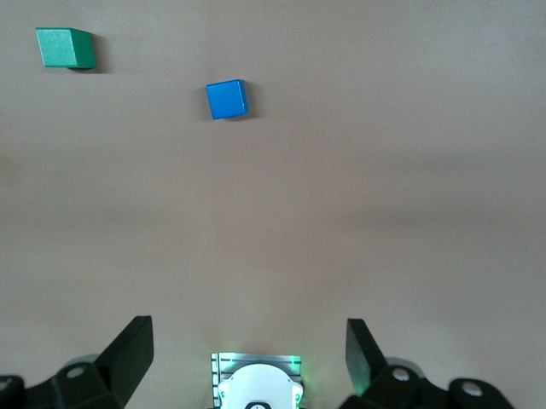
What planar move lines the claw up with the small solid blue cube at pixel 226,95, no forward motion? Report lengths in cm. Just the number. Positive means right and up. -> (-5.6, 18.1)
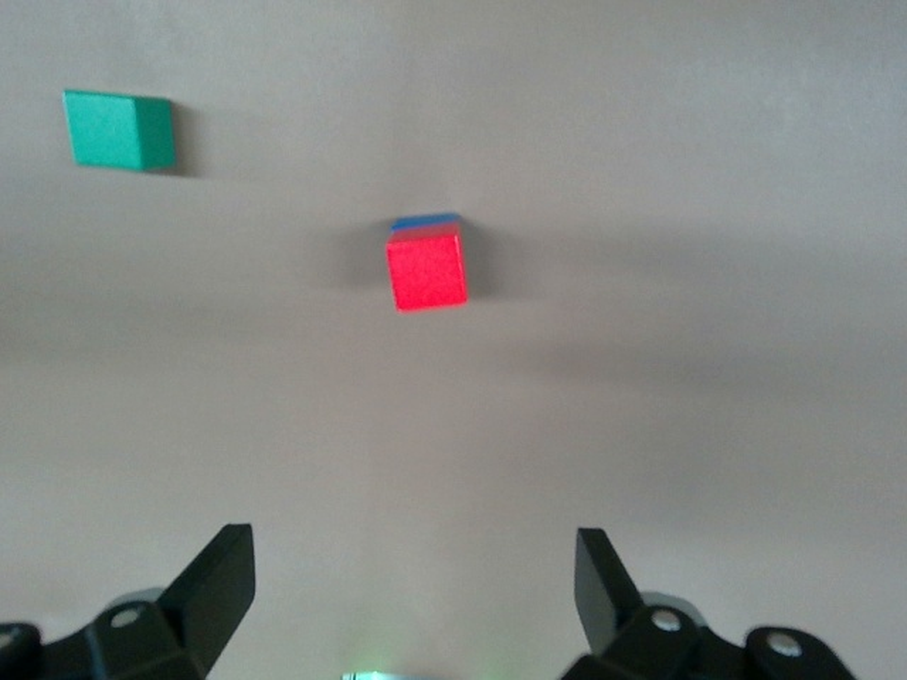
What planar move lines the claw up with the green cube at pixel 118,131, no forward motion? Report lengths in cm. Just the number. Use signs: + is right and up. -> (-22.3, 18.1)
